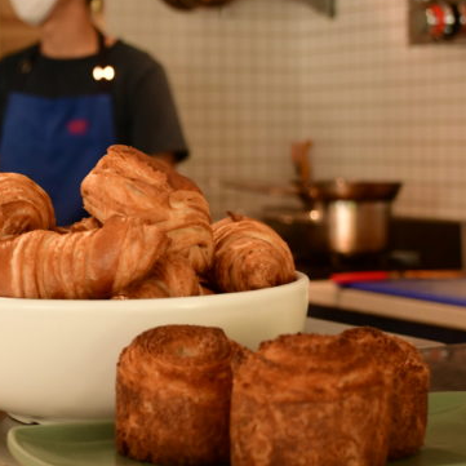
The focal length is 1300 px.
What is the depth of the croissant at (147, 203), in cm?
83.8
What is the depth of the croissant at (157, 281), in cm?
82.3
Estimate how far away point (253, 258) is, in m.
0.868
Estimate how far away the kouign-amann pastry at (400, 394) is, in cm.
72.3
